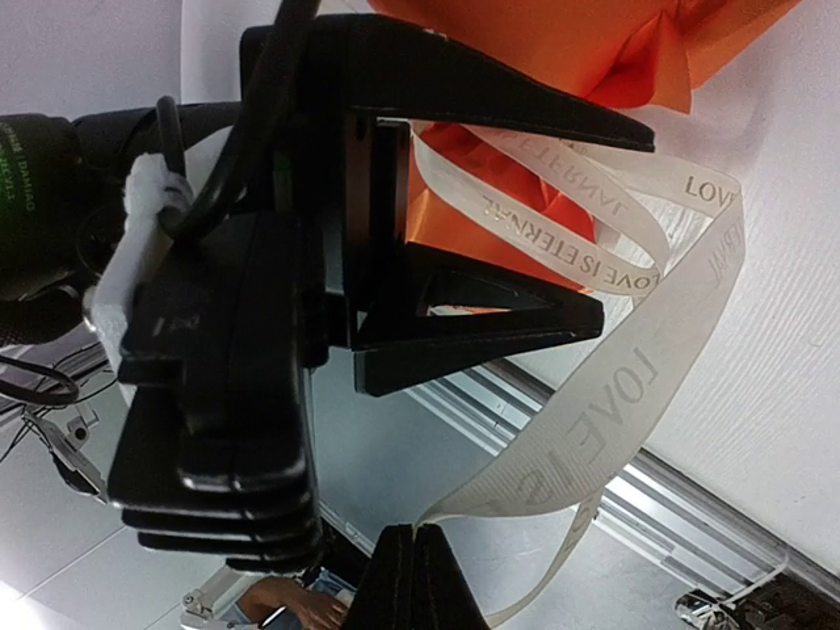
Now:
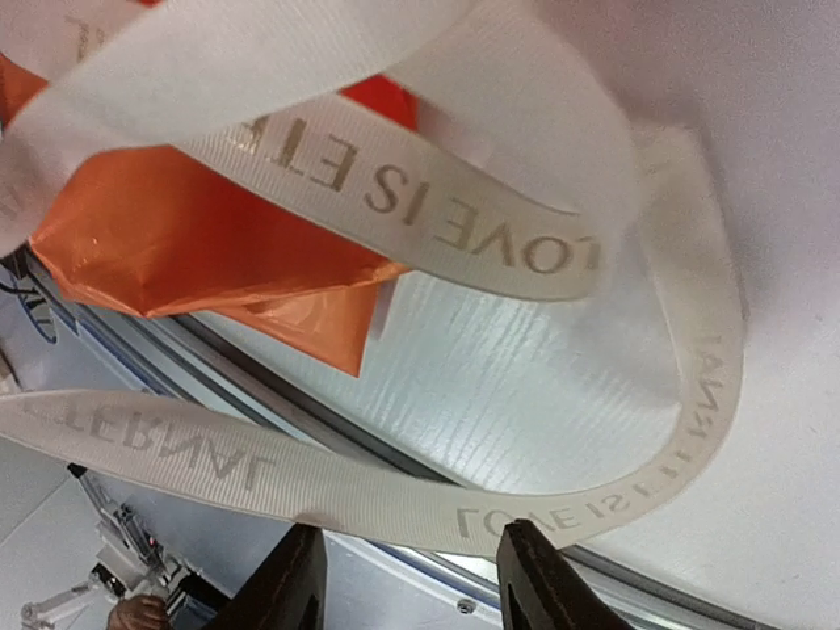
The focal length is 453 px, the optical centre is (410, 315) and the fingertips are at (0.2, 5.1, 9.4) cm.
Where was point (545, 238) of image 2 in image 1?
[642, 277]
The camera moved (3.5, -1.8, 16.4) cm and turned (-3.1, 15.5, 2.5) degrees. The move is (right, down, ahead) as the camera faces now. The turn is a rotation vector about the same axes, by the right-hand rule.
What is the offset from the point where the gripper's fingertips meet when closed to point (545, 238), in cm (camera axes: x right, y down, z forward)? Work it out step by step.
Match in image 1: (642, 277)
Lens distortion: too large to triangulate
Estimated depth: about 10.0 cm
Right of the camera: about 3.1 cm
Down from the camera: about -1.8 cm
From the fingertips = (right, down, depth) - fingertips = (3.1, -1.8, 10.0) - (0.2, 5.1, 9.4) = (2.9, -6.9, 0.6) cm
Between the fingers? no
